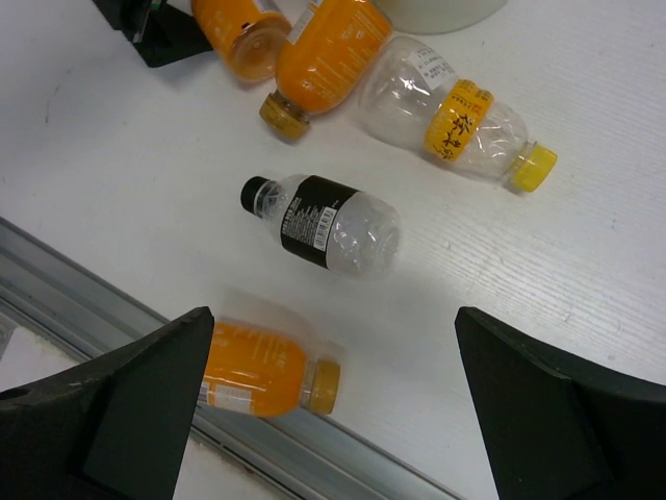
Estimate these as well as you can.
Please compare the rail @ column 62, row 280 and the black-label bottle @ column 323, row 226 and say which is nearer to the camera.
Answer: the black-label bottle
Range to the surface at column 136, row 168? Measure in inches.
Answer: 15.6 inches
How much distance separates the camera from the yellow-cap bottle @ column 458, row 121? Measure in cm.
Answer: 27.7 centimeters
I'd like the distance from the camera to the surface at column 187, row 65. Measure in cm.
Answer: 39.0 centimeters
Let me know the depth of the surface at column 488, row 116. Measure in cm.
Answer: 27.7 centimeters
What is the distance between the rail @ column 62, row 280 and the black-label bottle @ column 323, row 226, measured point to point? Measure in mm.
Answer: 299 millimeters
